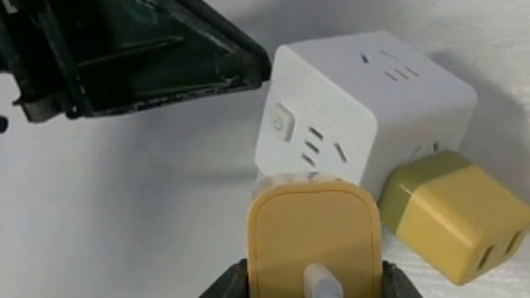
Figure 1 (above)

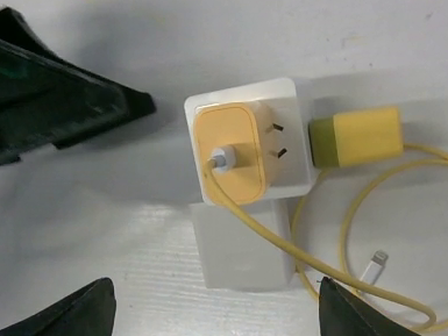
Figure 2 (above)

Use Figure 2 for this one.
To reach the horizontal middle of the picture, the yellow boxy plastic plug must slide left.
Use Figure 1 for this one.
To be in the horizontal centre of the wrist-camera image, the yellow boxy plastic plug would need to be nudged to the left.
